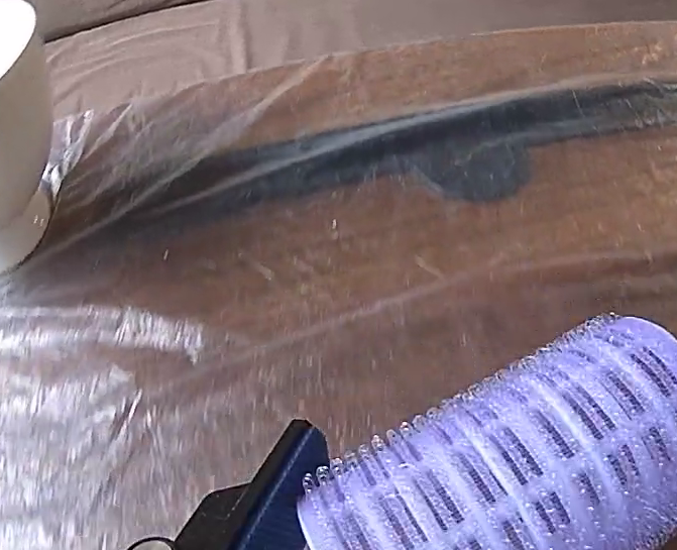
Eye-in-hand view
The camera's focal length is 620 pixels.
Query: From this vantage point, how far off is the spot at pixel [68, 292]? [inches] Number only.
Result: 7.4
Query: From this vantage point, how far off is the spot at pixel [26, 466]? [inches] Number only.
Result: 6.1
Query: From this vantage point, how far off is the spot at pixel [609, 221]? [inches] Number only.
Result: 7.5
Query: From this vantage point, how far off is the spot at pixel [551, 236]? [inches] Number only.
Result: 7.4
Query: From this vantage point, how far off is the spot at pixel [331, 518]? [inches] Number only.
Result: 3.3
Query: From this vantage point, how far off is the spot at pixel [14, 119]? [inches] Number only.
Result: 6.2
